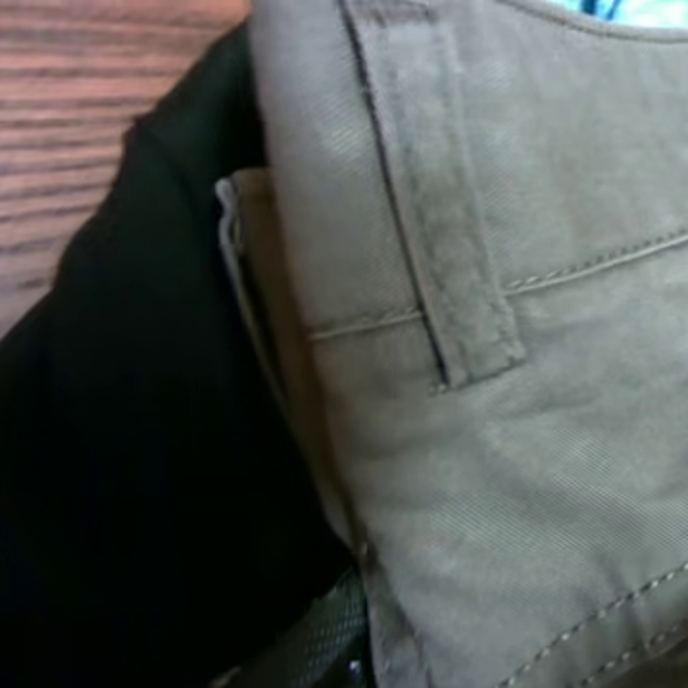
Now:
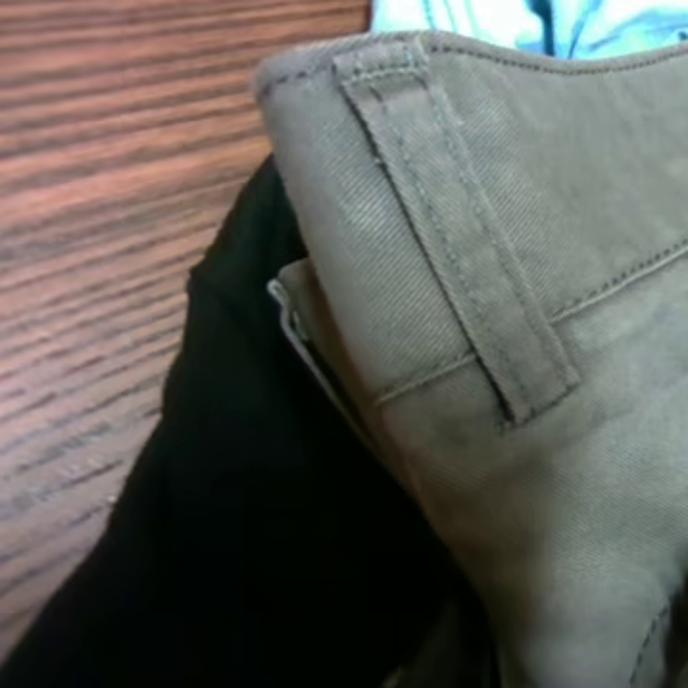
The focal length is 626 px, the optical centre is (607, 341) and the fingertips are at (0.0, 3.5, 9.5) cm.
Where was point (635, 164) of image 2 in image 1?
[647, 141]
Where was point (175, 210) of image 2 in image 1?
[113, 41]
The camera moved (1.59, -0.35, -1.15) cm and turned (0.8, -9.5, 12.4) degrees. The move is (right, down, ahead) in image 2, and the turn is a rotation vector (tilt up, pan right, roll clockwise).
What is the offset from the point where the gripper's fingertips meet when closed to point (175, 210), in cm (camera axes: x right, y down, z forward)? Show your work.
Match in image 1: (113, 41)
Lens distortion: small
With the camera's turn undone = (113, 41) rotated by (-0.8, 9.5, -12.4) degrees = (221, 173)
Shift in x = 221 − 175 = 46 px
Pixels from centre = 221 − 607 = -386 px
Depth = (focal length × move right − pixels from centre × move ahead) ÷ shift = (626 × 1.59 − (-386) × (-1.15)) ÷ 46 = (995.34 − 443.9) ÷ 46 = 551.44 ÷ 46 = 12.0 cm
Right of the camera = (x − centre x) × depth ÷ focal length = (175 − 607) × 12.0 ÷ 626 = -8.3 cm
Down from the camera = (y − centre y) × depth ÷ focal length = (210 − 341) × 12.0 ÷ 626 = -2.5 cm
Offset = (right, down, depth) − fingertips = (-8.3, -2.5, 12.0) − (0.0, 3.5, 9.5) = (-8.3, -6.0, 2.5) cm
Between the fingers? no
